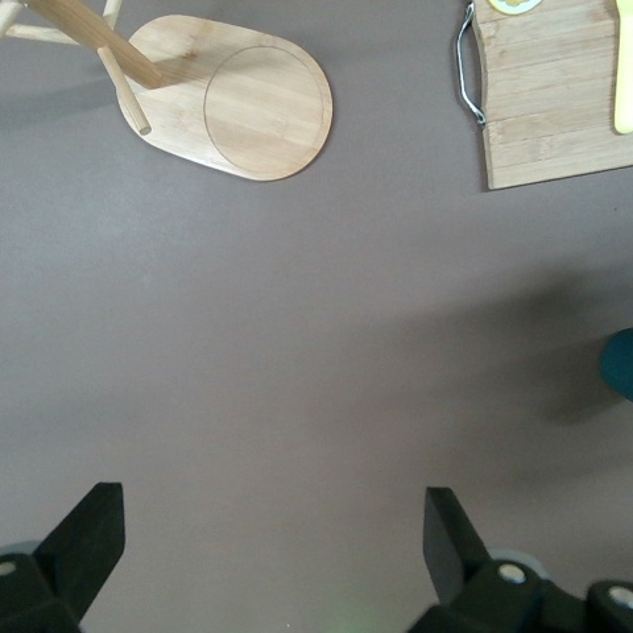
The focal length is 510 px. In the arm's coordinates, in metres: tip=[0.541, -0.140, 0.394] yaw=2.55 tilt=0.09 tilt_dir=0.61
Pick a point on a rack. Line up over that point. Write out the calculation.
Rack: at (235, 112)
Spot straight below the gripper: (310, 314)
Gap right in the image ~ -0.069 m
Gap up in the image ~ 0.209 m
Image right, in the arm's axes = (cos(yaw), sin(yaw)) = (cos(2.55), sin(2.55)) = (-0.830, 0.558)
Image up, in the arm's axes = (-sin(yaw), cos(yaw)) = (-0.558, -0.830)
Move = gap right * image right + gap up * image up = -0.069 * (-0.830, 0.558) + 0.209 * (-0.558, -0.830) = (-0.059, -0.212) m
Target = tip + move = (0.541, -0.140) + (-0.059, -0.212) = (0.482, -0.352) m
Distance to move = sqrt((-0.059)**2 + (-0.212)**2) = 0.220 m
Lined up already (within 0.02 m)? 0.220 >= 0.02, so no
